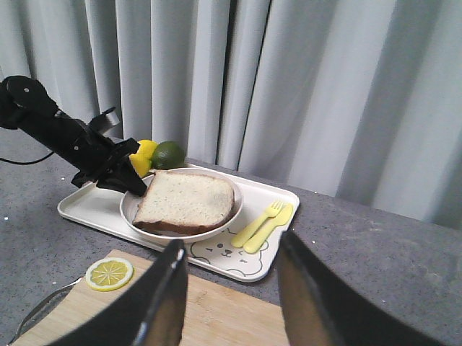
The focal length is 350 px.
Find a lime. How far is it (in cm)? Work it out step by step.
Pixel: (169, 156)
Edge pixels: (154, 154), (185, 154)
Size in pixels = 185 − 154 = 31 px
True size ≈ 6.3 cm
Depth = focal length × true size ÷ size in pixels = 350 × 6.3 ÷ 31 = 71.1 cm
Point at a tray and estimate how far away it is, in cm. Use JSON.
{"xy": [92, 207], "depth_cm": 61.9}
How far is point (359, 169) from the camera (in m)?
0.725
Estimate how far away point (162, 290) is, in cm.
8.0
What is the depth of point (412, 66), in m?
0.634
